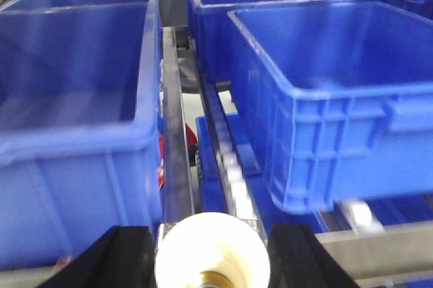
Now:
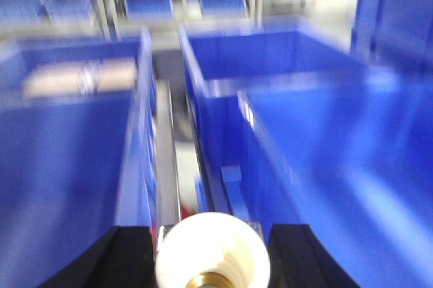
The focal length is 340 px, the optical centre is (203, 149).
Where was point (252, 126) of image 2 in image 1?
[242, 26]
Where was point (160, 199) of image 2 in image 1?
[173, 94]
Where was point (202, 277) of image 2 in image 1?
moved
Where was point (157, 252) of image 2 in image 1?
on the gripper
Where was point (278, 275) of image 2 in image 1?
on the gripper
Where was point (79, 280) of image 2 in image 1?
on the gripper
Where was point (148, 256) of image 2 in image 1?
on the gripper
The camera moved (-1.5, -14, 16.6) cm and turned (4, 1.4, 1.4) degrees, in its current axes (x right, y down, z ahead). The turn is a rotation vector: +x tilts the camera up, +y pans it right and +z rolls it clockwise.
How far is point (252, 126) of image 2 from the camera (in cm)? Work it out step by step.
Match in image 1: (242, 26)
Lens distortion: small
Corrected for the turn = (242, 26) rotated by (-4, -1.4, -1.4) degrees = (230, 52)
Shift in y = 52 - 126 = -74 px
Pixels from centre = 52 - 149 = -97 px
Depth = (focal length * move down - pixels from centre * move ahead) / shift = (340 * (-14) - (-97) * 16.6) / (-74) = (-4760 - (-1610.2)) / (-74) = -3149.8 / (-74) = 42.6 cm
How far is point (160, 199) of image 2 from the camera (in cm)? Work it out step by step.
Match in image 1: (173, 94)
Lens distortion: small
Corrected for the turn = (173, 94) rotated by (-4, -1.4, -1.4) degrees = (164, 119)
Shift in y = 119 - 199 = -80 px
Pixels from centre = 119 - 149 = -30 px
Depth = (focal length * move down - pixels from centre * move ahead) / shift = (340 * (-14) - (-30) * 16.6) / (-80) = (-4760 - (-498)) / (-80) = -4262 / (-80) = 53.3 cm
